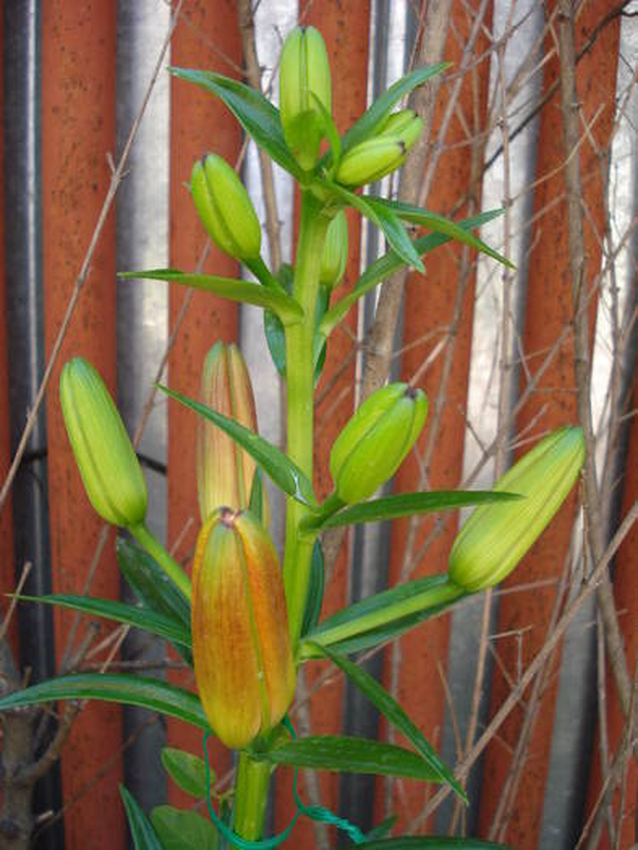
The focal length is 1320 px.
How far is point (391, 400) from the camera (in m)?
0.441
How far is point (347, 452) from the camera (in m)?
0.450
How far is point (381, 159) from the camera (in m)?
0.438
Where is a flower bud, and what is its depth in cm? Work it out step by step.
Location: (240, 629)
Opposite edges: (229, 509), (248, 743)
Apparent size = √((248 − 229)² + (743 − 509)²) = 235 px
Physical size ≈ 7.7 cm
Distance = focal length × physical size ÷ apparent size = 1320 × 7.7 ÷ 235 = 43.3 cm
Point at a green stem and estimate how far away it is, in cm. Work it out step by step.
Location: (303, 402)
Opposite edges: (293, 648), (310, 195)
Apparent size = √((310 − 293)² + (648 − 195)²) = 453 px
Physical size ≈ 16.5 cm
Distance = focal length × physical size ÷ apparent size = 1320 × 16.5 ÷ 453 = 48.1 cm
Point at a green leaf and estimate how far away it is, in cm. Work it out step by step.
Location: (408, 505)
Opposite edges: (303, 525), (517, 494)
Apparent size = √((517 − 303)² + (525 − 494)²) = 216 px
Physical size ≈ 7.4 cm
Distance = focal length × physical size ÷ apparent size = 1320 × 7.4 ÷ 216 = 45.2 cm
